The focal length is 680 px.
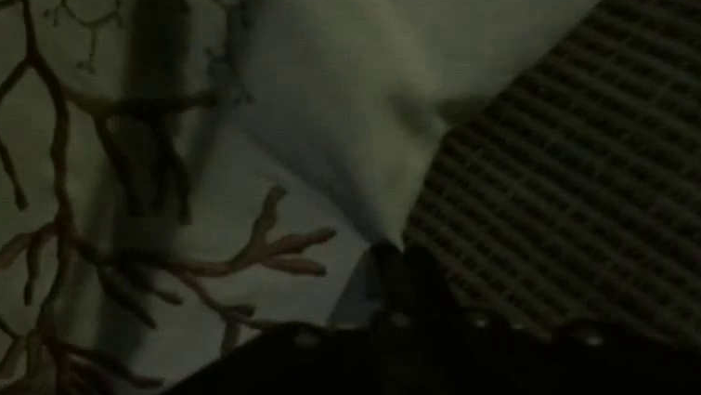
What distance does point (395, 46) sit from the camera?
6.80 inches

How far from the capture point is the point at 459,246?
180 millimetres

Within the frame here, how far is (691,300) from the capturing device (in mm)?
156

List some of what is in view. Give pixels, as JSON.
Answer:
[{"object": "pale pillow", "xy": [277, 126]}]

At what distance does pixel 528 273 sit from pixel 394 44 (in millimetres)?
65

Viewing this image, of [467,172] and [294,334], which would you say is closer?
[294,334]

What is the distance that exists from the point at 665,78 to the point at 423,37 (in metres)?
0.057

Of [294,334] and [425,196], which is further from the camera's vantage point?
[425,196]

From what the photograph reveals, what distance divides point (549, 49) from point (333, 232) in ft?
0.238

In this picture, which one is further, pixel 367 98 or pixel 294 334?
pixel 367 98

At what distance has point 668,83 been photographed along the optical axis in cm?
16.8

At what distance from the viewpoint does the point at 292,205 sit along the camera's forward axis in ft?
0.589

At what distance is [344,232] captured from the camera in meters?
0.178

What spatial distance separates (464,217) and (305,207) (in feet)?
0.136

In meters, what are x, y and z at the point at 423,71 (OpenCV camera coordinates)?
(0.018, -0.032, 0.176)

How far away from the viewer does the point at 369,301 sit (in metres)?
0.167

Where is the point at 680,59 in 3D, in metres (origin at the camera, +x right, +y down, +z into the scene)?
(0.076, -0.032, 0.169)

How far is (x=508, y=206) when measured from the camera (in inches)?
6.94
